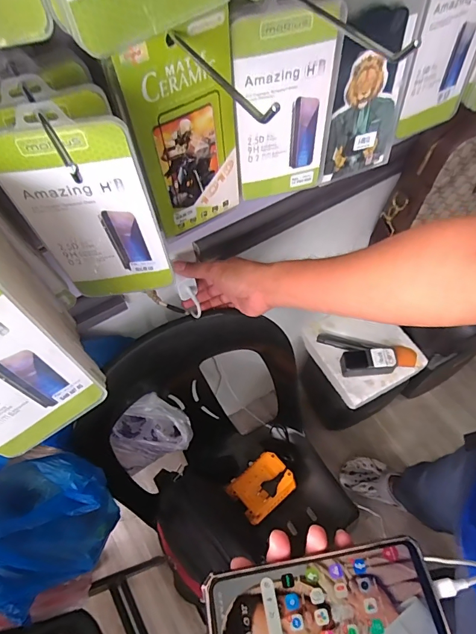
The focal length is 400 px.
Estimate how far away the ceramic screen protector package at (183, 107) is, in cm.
34.2
